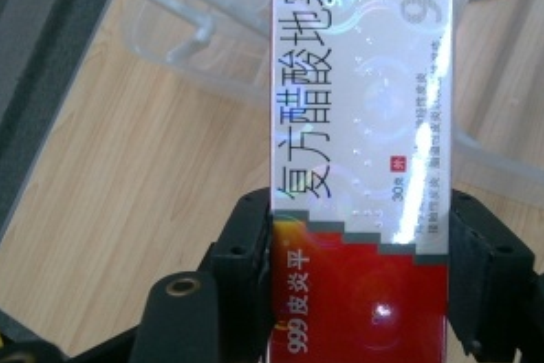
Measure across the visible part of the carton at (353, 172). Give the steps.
Physical size ≈ 3.9 cm
Edges: (272, 171), (450, 174)
Size in pixels = √((450 - 272)² + (174 - 171)²) = 178 px
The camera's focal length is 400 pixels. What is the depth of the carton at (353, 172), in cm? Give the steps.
Distance = focal length × physical size / size in pixels = 400 × 3.9 / 178 = 8.8 cm
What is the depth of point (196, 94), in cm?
38.0
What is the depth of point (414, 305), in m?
0.085
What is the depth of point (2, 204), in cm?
119.1
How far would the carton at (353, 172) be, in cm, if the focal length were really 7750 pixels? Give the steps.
Distance = focal length × physical size / size in pixels = 7750 × 3.9 / 178 = 169.8 cm
